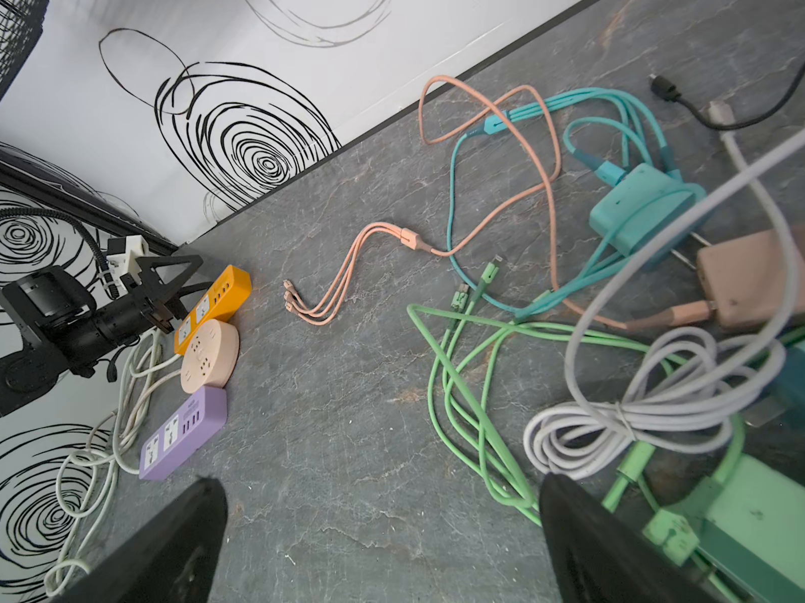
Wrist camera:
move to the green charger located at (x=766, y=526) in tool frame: right 15.7 centimeters / down 5.1 centimeters / forward 2.0 centimeters
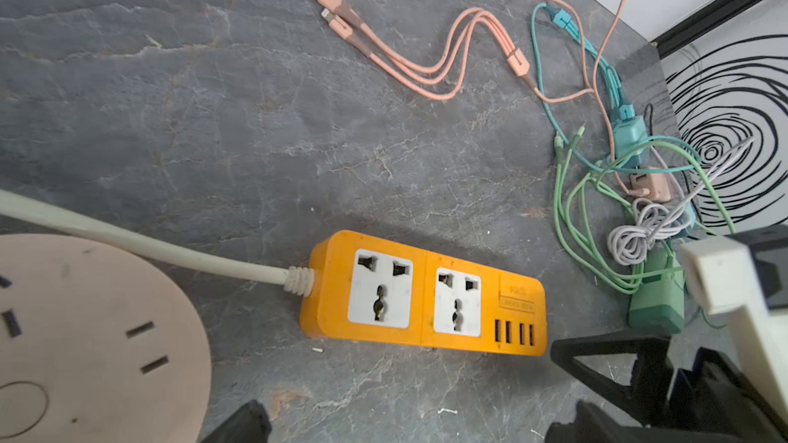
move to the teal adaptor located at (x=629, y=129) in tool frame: right 24.5 centimeters / up 1.2 centimeters / forward 32.2 centimeters
